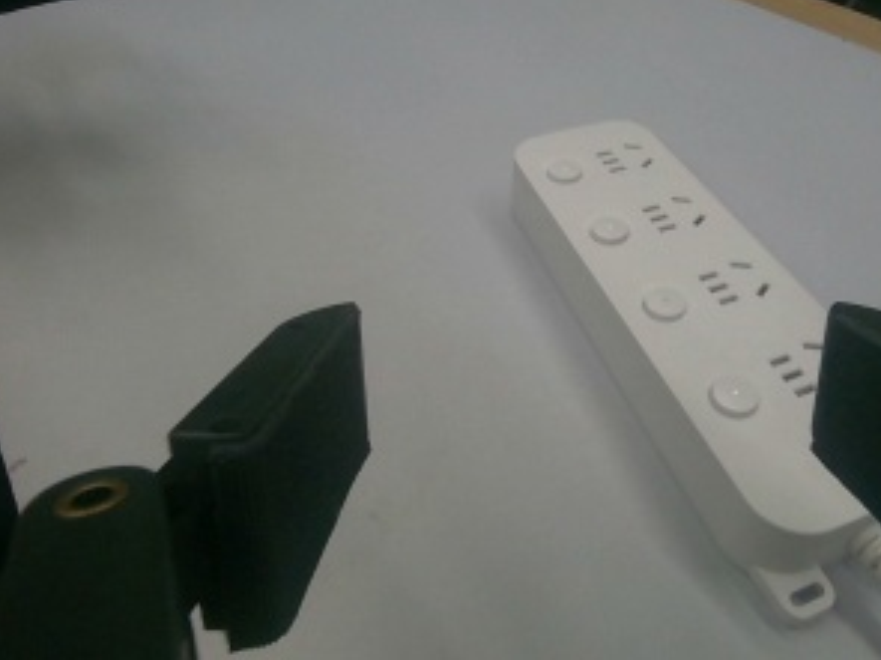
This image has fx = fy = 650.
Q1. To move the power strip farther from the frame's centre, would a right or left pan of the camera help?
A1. left

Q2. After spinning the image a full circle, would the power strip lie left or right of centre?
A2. right

